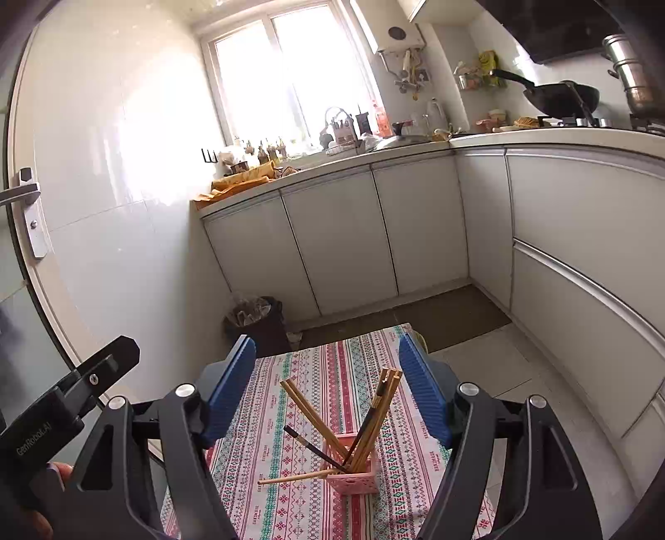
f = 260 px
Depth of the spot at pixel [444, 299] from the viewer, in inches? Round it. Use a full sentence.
The estimated depth of the spot at pixel [444, 299] from the camera is 47 in.
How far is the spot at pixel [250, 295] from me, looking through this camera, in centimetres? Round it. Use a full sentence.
In this image, the depth of the spot at pixel [250, 295] is roughly 120 cm.
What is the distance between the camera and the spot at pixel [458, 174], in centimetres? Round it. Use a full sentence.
The spot at pixel [458, 174] sits 99 cm from the camera.
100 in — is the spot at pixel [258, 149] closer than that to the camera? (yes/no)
yes
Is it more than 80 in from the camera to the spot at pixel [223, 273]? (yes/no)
no
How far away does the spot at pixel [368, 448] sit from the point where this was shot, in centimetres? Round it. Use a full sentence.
The estimated depth of the spot at pixel [368, 448] from the camera is 28 cm.
